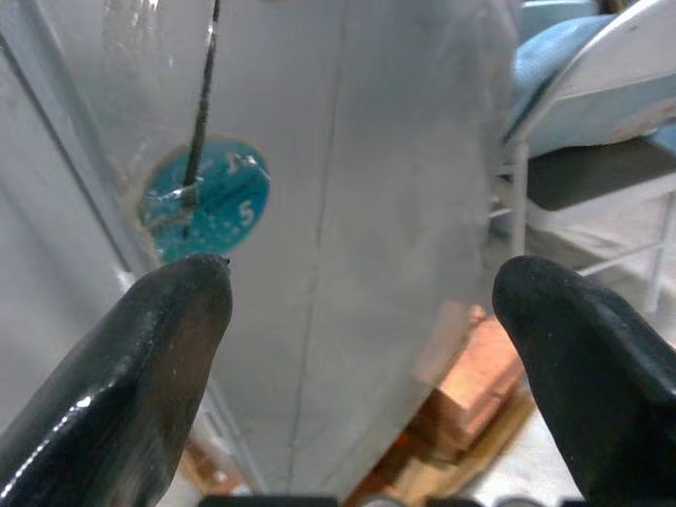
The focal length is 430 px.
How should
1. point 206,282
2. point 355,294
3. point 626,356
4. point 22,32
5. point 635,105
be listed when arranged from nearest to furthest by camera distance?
point 626,356, point 206,282, point 22,32, point 355,294, point 635,105

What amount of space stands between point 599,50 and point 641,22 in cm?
4.7

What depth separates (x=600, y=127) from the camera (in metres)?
0.813

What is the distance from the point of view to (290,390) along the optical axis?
35.1 centimetres

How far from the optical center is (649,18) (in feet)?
1.717

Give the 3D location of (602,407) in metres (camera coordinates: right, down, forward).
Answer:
(0.041, 0.024, 0.068)

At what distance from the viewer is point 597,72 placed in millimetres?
602

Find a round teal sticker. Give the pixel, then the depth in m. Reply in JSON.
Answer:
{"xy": [206, 200], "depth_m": 0.213}

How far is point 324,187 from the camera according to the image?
0.284m

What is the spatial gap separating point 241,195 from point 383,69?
136mm

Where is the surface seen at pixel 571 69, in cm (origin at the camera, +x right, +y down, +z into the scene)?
(30.7, -24.3, 57.6)

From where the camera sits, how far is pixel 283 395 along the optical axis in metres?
0.346

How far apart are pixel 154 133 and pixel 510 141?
642mm

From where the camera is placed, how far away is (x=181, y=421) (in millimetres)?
76

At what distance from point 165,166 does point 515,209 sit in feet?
2.236

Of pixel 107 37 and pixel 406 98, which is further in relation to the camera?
pixel 406 98

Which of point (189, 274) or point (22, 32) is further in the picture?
point (22, 32)

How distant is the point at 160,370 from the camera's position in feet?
0.211
